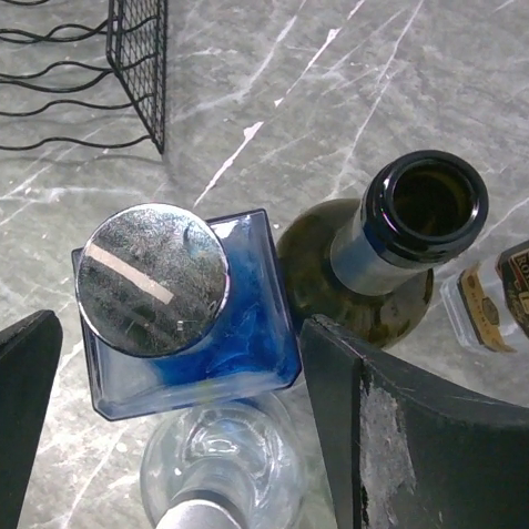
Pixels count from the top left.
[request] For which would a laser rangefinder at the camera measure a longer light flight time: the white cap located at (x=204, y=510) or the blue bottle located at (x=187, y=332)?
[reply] The white cap
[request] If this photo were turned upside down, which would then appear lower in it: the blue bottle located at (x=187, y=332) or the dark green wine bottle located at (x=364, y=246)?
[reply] The dark green wine bottle
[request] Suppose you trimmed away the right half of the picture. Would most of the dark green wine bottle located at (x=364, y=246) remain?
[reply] No
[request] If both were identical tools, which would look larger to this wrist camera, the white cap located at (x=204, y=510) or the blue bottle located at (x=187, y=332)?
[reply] The blue bottle
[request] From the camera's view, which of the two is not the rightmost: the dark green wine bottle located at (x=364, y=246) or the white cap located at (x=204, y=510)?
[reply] The white cap
